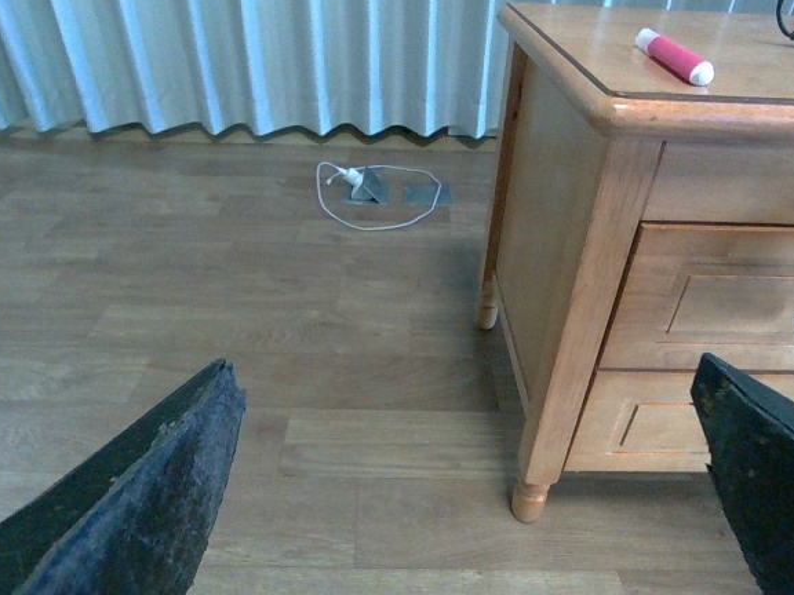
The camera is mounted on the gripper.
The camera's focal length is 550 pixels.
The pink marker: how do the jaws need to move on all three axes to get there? Right by 0.182 m, then up by 0.003 m, then forward by 0.298 m.
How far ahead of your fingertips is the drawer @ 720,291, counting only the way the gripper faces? About 0.292 m.
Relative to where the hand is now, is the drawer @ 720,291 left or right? Right.
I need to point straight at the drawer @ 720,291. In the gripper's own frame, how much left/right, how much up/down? Right by 0.242 m, then down by 0.165 m.
